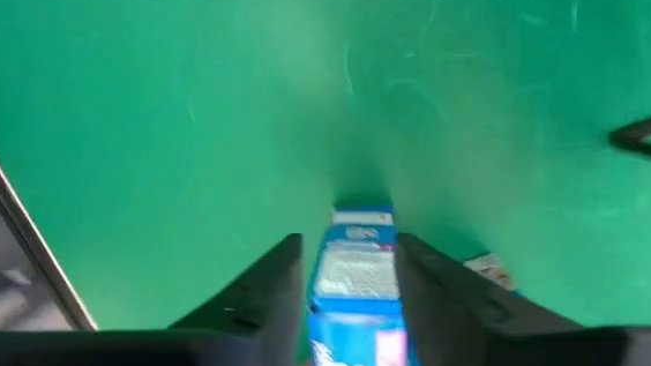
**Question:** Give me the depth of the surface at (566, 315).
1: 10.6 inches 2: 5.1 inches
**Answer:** 1: 10.6 inches

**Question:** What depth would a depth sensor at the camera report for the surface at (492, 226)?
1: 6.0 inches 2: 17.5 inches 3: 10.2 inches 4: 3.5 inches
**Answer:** 3: 10.2 inches

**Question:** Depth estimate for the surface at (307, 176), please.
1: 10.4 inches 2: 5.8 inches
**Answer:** 1: 10.4 inches

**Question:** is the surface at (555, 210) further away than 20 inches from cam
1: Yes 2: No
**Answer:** 2: No

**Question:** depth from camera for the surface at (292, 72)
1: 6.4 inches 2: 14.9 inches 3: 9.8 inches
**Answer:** 3: 9.8 inches

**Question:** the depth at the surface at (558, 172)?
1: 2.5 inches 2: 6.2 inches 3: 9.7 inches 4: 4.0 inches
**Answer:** 3: 9.7 inches

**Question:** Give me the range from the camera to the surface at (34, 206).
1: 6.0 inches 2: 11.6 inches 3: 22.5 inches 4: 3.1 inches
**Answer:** 2: 11.6 inches

